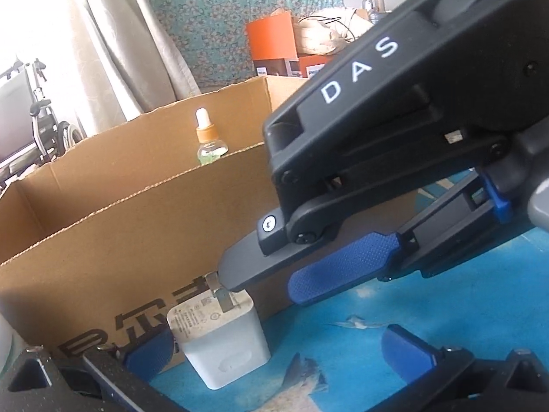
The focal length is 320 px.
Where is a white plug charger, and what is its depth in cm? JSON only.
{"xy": [227, 344], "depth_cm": 16.7}
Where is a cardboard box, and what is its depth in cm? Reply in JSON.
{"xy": [101, 255], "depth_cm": 15.1}
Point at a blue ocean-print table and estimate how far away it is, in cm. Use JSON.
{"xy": [471, 307], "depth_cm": 19.6}
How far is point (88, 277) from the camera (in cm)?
15.3
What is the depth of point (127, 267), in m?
0.163
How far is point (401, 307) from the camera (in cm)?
21.0
